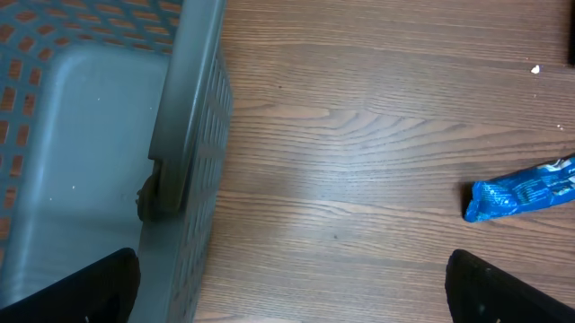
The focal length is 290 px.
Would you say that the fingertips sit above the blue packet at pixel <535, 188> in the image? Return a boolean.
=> False
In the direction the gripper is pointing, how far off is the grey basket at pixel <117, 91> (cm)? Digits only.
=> 31.8
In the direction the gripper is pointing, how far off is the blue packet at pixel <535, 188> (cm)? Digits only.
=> 25.4
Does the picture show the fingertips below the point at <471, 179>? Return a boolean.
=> True
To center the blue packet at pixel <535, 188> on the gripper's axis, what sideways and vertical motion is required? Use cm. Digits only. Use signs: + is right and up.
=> +32.3, -12.5
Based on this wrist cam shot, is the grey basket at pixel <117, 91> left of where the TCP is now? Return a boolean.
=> True
